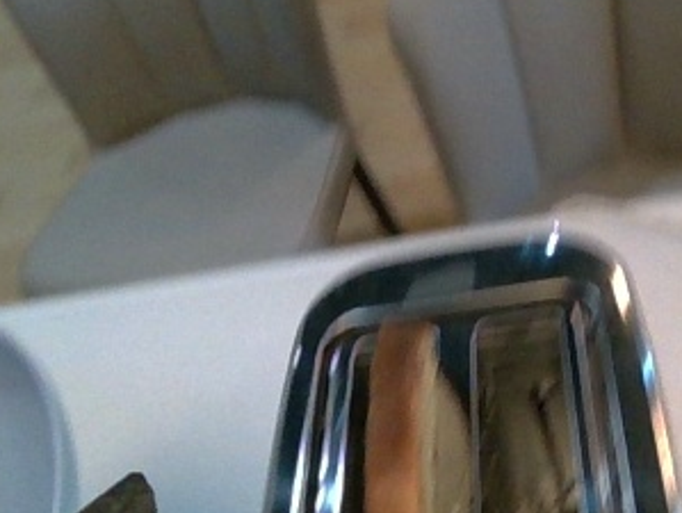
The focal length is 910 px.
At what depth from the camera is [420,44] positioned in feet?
3.265

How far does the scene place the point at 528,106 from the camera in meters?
1.049

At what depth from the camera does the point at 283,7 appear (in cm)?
120.5

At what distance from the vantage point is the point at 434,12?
3.259 ft

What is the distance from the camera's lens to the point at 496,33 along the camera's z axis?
101.7 cm
